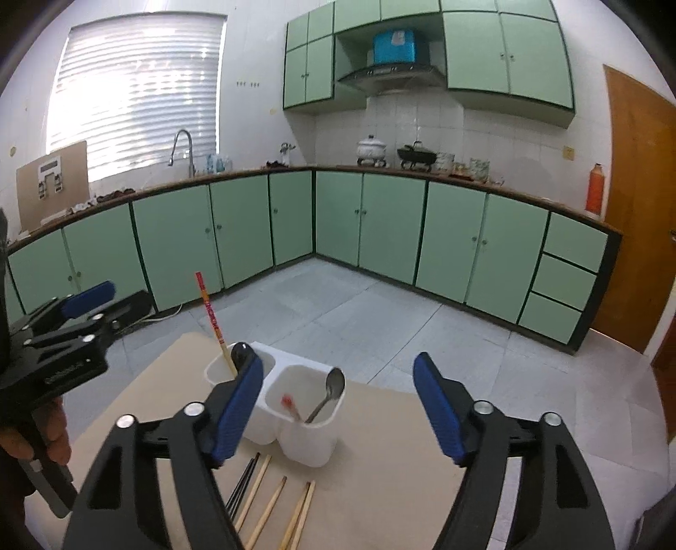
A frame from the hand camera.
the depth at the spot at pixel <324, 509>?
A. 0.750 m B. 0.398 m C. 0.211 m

C.

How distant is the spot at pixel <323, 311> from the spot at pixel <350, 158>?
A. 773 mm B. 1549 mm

B.

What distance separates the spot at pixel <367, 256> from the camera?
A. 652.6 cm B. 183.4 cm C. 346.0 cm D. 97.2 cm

B.

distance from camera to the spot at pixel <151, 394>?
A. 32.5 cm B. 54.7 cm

A.

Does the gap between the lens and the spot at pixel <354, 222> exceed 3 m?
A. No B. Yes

A.

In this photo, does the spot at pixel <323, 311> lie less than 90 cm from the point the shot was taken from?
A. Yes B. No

B.

